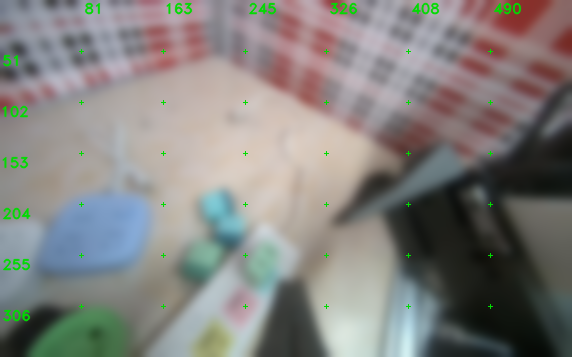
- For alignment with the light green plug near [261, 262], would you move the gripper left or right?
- left
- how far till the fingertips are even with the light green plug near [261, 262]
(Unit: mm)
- ~108 millimeters
